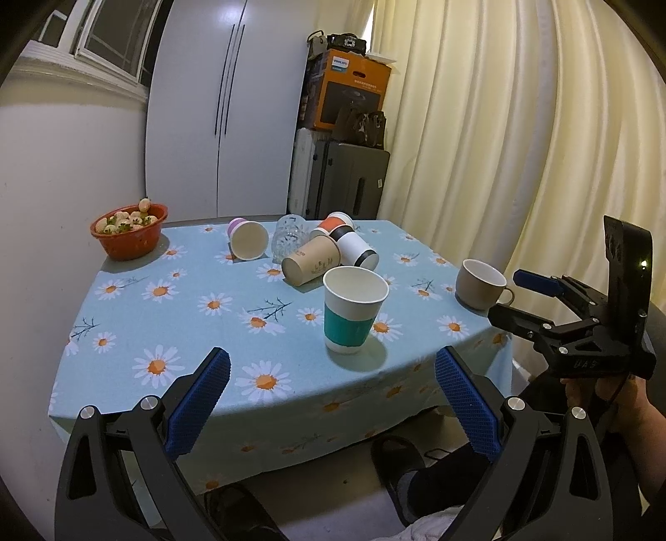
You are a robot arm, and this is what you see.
If the pink-based cup at <248, 239> stays put, which way does the teal-banded paper cup at <354, 308> go to reach it, right or left?
Left
To end up at the brown paper cup at <312, 261>, does the teal-banded paper cup at <354, 308> have to move farther from the camera or closer to it?
Farther
Toward the brown paper cup at <312, 261>: must the beige mug shift left or right in the frame?
Left
